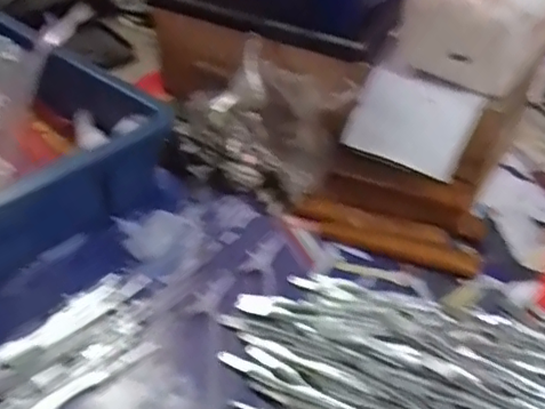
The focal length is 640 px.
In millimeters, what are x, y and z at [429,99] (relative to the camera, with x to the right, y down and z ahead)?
(118, -79, 483)

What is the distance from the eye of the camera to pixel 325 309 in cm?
43.7

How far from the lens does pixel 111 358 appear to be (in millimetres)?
402

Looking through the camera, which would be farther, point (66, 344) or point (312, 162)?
point (312, 162)

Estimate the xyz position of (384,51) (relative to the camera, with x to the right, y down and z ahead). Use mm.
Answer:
(92, -125, 523)

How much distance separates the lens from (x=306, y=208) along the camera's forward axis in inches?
20.57

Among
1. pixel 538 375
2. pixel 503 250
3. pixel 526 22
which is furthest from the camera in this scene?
pixel 503 250

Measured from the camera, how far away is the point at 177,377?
0.398 metres

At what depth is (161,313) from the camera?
438 millimetres

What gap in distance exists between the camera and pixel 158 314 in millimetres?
437

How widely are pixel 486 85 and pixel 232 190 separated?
217 millimetres

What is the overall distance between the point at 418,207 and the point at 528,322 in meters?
0.122

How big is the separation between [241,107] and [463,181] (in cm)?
19.0

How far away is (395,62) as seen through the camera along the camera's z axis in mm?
522

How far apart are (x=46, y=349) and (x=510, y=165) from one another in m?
0.432

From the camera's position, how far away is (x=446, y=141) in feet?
1.538

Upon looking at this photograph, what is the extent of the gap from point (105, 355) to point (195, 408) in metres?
0.068

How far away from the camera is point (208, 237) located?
19.81 inches

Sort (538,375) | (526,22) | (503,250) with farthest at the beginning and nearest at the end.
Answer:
(503,250)
(526,22)
(538,375)

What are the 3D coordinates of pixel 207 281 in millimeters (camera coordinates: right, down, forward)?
(-47, 56, 463)

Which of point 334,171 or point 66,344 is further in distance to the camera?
point 334,171

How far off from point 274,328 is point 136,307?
0.095 metres
